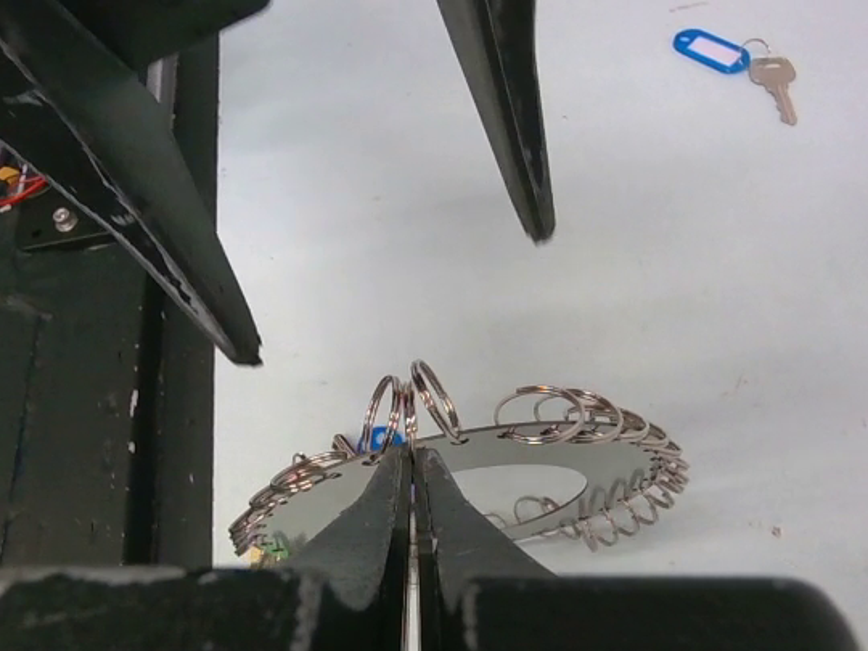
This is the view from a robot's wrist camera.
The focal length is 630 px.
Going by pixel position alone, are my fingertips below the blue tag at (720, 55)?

Yes.

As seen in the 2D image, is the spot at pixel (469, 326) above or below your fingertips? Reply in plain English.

In the 2D image, the spot at pixel (469, 326) is above the fingertips.

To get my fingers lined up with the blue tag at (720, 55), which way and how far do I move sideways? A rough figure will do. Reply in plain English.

18 cm right, roughly.

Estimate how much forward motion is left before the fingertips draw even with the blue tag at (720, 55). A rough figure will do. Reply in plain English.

31 cm.

